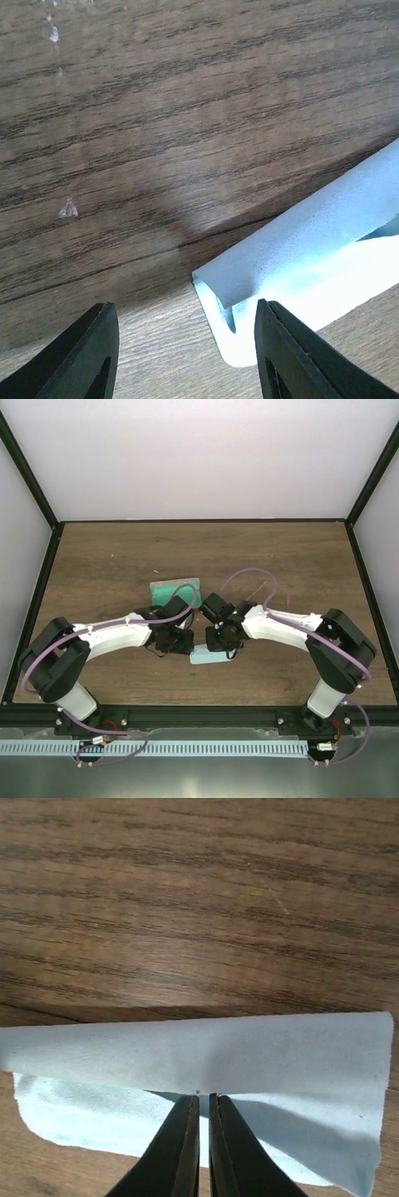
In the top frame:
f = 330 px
Do you think pixel (70, 123) or the light blue cloth located at (331, 225) is closer to the camera? Answer in a sentence.
It looks like pixel (70, 123) is nearer.
I'm checking: pixel (343, 129) further than 9 centimeters from the camera? Write 1 for yes and 0 for no.
1
Give me the depth of pixel (187, 65). Tell me briefly.
Maybe 9.7 centimeters.
How far away from the viewer does pixel (235, 219) sit? Tell me briefly.
Close to 11.4 centimeters.
From this vantage point, how far off is pixel (138, 339)? Answer in a sentence.
I'd say 11.1 centimeters.
If I'm looking through this camera, how far away is pixel (332, 343)? Tell me briefly.
Approximately 14.4 centimeters.
